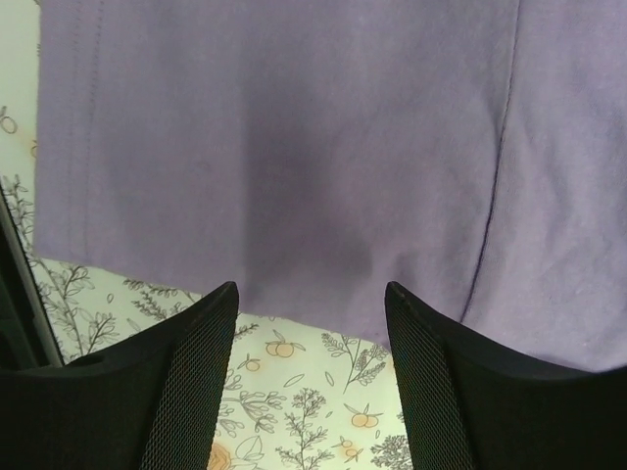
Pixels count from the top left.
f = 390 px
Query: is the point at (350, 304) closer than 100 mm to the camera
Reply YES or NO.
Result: NO
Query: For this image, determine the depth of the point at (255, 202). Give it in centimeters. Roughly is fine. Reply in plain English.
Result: The point at (255, 202) is at a depth of 15 cm.
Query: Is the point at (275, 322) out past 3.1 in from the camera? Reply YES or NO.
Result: YES
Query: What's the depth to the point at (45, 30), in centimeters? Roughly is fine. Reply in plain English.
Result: The camera sees the point at (45, 30) at a depth of 13 cm.
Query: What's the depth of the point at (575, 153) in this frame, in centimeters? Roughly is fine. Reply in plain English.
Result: The point at (575, 153) appears at a camera distance of 14 cm.
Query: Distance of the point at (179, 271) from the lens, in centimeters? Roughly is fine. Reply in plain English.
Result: From the lens, the point at (179, 271) is about 17 cm away.
